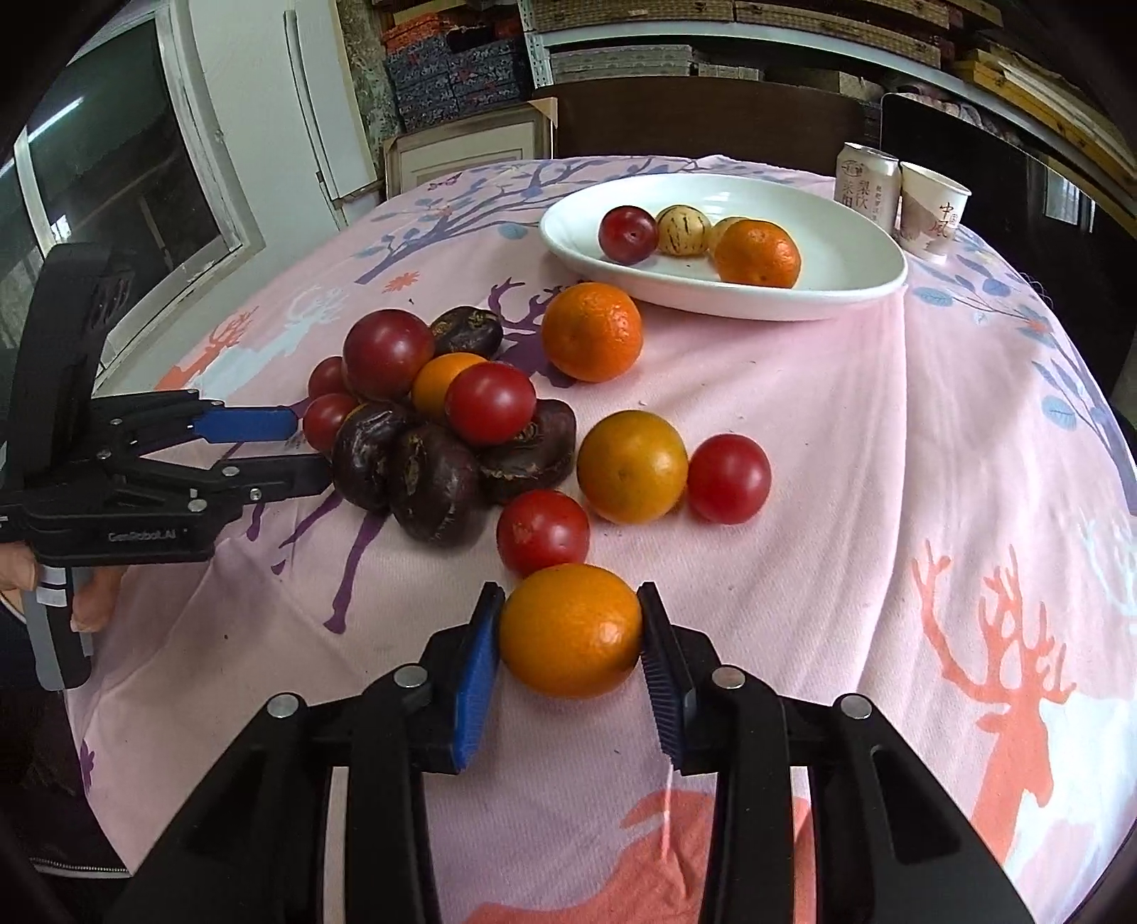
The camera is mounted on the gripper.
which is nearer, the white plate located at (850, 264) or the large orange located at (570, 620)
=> That would be the large orange.
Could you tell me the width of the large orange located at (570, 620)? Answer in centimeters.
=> About 3 cm, judging by the image.
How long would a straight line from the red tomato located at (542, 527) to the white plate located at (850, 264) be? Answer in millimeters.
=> I'd say 290 mm.
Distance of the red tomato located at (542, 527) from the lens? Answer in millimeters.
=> It's roughly 122 mm from the lens.
